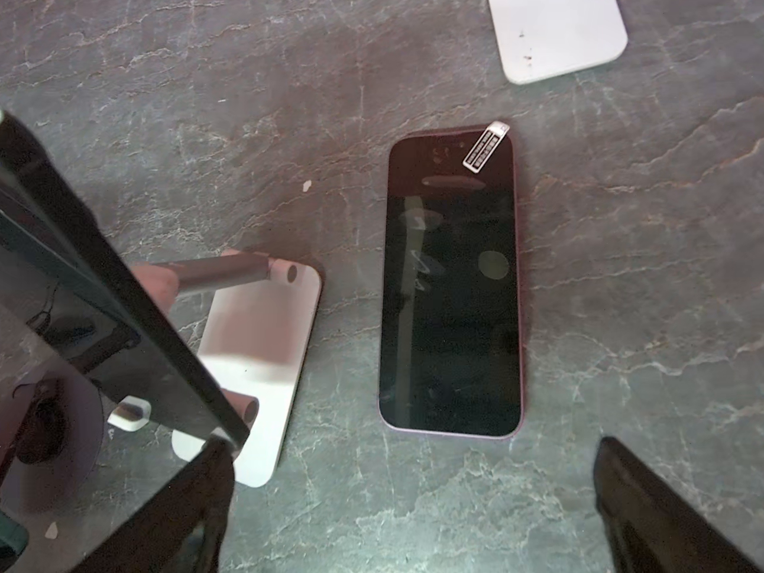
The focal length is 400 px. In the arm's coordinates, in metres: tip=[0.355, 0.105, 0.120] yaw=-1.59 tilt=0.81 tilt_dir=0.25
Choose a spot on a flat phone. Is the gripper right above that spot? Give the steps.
Flat phone: at (451, 286)
Spot straight below the gripper: (466, 423)
Offset right in the picture ~ -0.005 m
Offset up in the picture ~ 0.061 m
Picture right, in the arm's axes = (cos(yaw), sin(yaw)) = (cos(-1.59), sin(-1.59)) = (-0.019, -1.000)
Picture up, in the arm's axes = (-sin(yaw), cos(yaw)) = (1.000, -0.019)
Move = offset right * picture right + offset up * picture up = -0.005 * (-0.019, -1.000) + 0.061 * (1.000, -0.019) = (0.061, 0.004) m
Goal = tip + move = (0.355, 0.105) + (0.061, 0.004) = (0.416, 0.109) m
Length of the move = sqrt(0.061**2 + 0.004**2) = 0.061 m
Lined up (within 0.02 m)? 0.061 >= 0.02, so no
